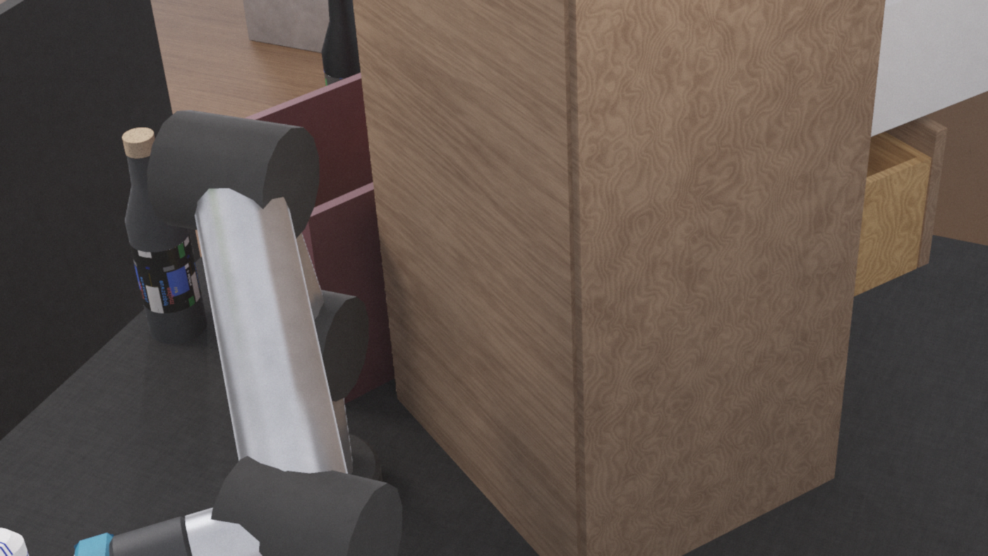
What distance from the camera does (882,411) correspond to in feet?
4.64

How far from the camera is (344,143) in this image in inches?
61.90

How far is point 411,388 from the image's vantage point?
1423 millimetres

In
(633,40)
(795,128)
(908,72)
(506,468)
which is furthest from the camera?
(506,468)

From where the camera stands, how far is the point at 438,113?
3.794ft

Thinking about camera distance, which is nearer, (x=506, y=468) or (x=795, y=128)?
(x=795, y=128)

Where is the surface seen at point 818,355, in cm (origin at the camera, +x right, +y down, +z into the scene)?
(26.8, 6.4, 124.3)

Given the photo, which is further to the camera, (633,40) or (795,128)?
(795,128)

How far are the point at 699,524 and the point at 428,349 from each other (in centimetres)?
28.5

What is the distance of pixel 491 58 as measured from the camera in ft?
3.44

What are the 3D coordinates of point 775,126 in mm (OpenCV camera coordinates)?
(202, -109, 1082)

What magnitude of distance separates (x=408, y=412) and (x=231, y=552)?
1.747 ft

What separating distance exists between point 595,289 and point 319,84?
269.9 cm

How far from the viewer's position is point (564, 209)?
1031mm

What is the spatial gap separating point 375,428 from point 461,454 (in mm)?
108

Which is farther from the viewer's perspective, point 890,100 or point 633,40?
point 890,100

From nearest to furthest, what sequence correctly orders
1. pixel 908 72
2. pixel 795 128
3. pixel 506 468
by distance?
1. pixel 795 128
2. pixel 908 72
3. pixel 506 468

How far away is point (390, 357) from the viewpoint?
1477 mm

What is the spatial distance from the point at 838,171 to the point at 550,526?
14.62 inches

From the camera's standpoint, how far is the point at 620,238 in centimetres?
105.3

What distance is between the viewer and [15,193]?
6.008 ft

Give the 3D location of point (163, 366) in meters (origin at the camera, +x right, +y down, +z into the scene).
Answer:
(-0.336, 0.090, 1.528)

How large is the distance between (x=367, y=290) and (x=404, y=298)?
7.1 cm
